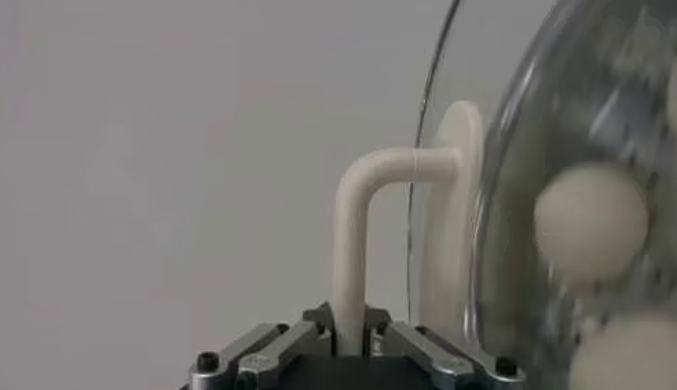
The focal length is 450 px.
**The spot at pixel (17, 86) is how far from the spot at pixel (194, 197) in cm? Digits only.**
22.4

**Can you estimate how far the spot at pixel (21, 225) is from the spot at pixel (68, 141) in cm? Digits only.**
10.8

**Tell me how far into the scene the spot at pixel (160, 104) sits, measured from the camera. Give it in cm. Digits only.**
49.0

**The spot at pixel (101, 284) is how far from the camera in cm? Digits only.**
50.0

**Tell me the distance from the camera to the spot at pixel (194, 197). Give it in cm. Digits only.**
49.7

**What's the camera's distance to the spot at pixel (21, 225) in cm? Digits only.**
49.0

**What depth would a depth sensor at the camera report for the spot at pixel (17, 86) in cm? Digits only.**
47.9

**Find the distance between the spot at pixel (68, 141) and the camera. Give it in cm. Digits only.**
48.7

